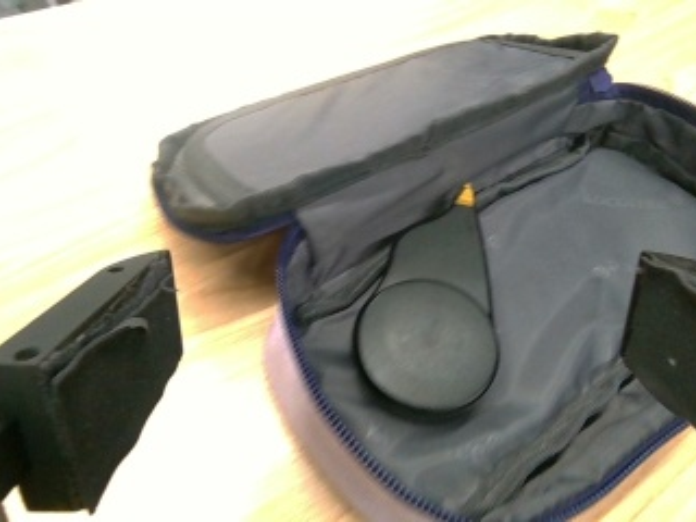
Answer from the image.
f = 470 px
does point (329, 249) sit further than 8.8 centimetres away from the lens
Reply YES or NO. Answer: YES
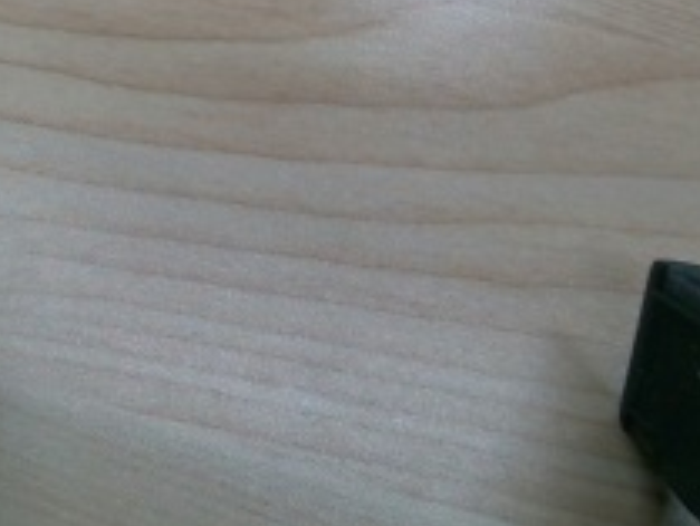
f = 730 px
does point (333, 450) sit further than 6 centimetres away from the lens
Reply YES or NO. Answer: YES
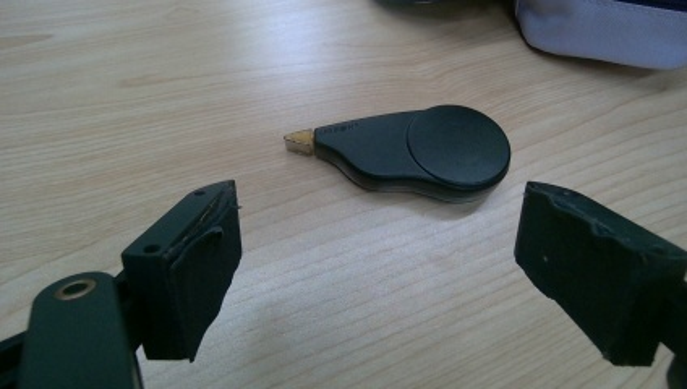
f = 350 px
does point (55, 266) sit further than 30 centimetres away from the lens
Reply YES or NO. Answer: NO
